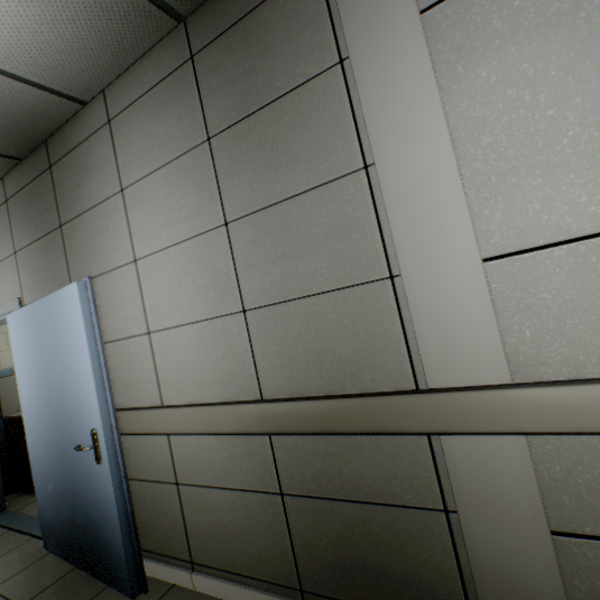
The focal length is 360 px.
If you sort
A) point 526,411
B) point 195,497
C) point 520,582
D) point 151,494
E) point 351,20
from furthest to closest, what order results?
1. point 151,494
2. point 195,497
3. point 351,20
4. point 520,582
5. point 526,411

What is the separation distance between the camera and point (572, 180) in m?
1.21

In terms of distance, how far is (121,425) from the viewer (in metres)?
2.50

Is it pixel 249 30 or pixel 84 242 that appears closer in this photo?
pixel 249 30

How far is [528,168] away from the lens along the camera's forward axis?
4.15 ft

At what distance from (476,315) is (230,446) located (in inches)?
58.5

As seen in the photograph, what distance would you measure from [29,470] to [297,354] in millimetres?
4666

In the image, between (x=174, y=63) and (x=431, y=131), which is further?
(x=174, y=63)

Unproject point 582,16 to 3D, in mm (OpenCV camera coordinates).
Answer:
(915, -921, 1150)

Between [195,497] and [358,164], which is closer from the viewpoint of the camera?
[358,164]

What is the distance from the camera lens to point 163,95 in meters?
2.09

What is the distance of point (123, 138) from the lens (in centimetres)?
230

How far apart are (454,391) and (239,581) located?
68.2 inches

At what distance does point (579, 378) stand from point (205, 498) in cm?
202

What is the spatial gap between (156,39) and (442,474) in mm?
2705

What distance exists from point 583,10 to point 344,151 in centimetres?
88

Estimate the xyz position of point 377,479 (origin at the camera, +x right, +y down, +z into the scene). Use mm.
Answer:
(343, 798, 1649)

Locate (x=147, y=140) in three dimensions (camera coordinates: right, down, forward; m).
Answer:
(-0.96, -1.00, 2.19)

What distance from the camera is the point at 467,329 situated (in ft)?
4.55

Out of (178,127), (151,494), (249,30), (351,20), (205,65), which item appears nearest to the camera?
(351,20)

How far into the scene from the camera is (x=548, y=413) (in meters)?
1.27

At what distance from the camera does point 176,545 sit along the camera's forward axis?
2.38 meters

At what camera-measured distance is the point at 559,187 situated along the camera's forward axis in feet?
4.03
